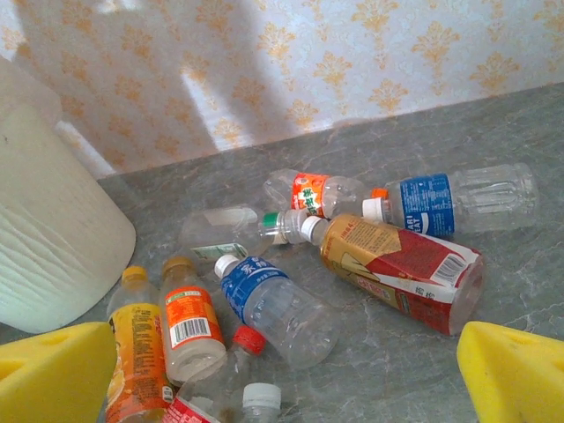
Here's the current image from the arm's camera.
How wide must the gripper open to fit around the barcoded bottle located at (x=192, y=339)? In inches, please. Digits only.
2.1
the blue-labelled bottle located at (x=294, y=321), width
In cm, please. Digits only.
5.6
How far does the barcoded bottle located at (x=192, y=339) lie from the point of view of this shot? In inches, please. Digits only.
12.6
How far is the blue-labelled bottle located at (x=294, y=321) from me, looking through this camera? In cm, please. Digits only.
29.5
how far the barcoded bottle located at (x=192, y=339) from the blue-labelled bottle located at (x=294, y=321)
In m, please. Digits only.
0.101
